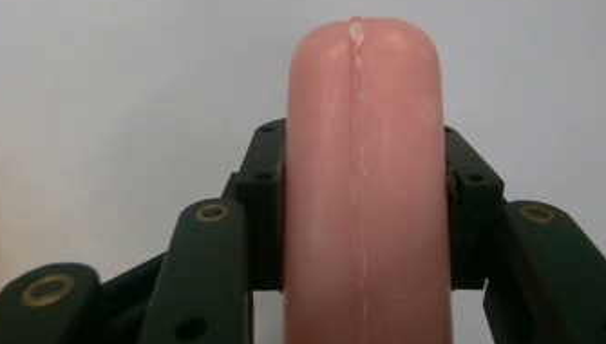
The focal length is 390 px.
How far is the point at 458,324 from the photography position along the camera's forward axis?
6.29 inches

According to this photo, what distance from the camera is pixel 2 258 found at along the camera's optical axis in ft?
0.548

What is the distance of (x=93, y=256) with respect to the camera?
0.167 m

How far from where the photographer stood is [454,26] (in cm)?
19.1

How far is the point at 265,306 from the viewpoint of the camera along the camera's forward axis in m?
0.161

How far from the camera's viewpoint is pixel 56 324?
54 millimetres

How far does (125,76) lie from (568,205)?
8.32 inches

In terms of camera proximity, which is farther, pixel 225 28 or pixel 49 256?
pixel 225 28

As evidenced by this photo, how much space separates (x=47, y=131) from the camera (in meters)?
0.179

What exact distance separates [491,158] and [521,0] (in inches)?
3.50

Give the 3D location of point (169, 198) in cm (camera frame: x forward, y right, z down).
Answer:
(17.2, -5.7, 1.1)

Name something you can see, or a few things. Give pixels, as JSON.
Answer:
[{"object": "pink sausage", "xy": [360, 207]}]

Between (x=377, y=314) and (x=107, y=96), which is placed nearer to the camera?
(x=377, y=314)

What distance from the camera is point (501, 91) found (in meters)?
0.183

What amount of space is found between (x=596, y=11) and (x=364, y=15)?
123 millimetres

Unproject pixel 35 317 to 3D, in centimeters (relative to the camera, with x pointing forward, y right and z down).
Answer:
(5.5, -3.6, 1.9)

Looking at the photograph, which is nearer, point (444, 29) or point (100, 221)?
point (100, 221)

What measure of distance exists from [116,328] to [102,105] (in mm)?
143
